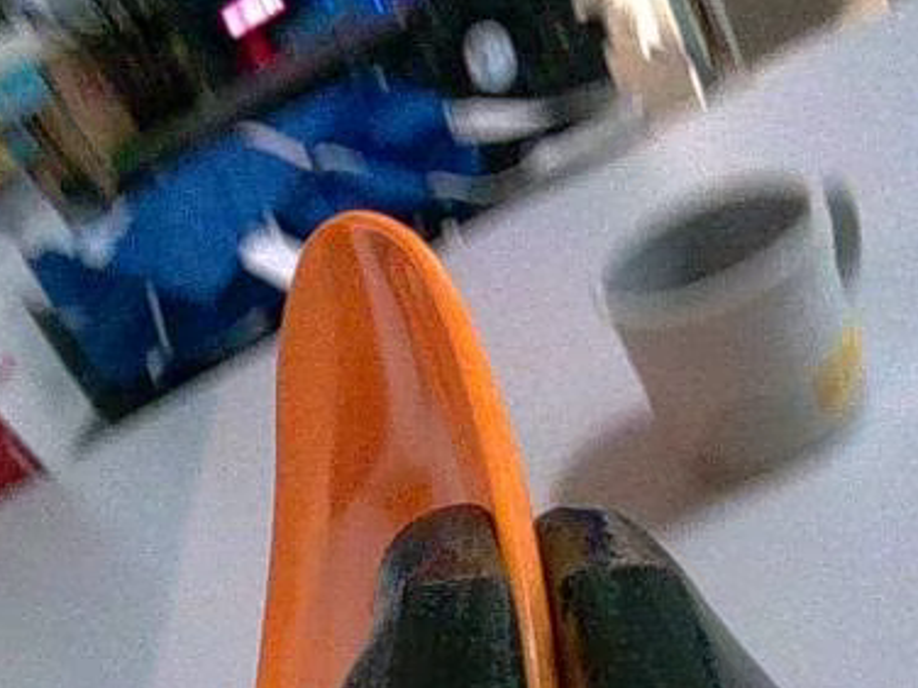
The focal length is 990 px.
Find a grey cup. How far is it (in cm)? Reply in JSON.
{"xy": [733, 311], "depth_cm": 30.6}
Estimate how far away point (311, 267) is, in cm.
18.7
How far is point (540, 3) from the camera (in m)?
0.968
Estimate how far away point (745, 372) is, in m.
0.318
